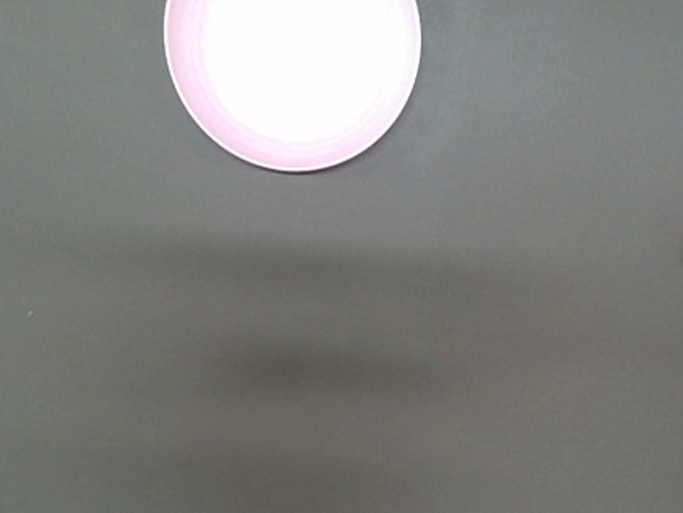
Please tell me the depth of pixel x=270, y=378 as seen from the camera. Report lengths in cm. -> 55.8 cm.
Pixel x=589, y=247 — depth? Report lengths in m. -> 0.536 m.
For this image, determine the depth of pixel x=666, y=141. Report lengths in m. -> 0.520 m.
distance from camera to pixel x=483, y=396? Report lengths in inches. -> 22.0 in.
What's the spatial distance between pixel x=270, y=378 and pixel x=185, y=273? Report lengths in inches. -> 4.8 in.
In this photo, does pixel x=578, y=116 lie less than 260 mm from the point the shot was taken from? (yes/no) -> No.
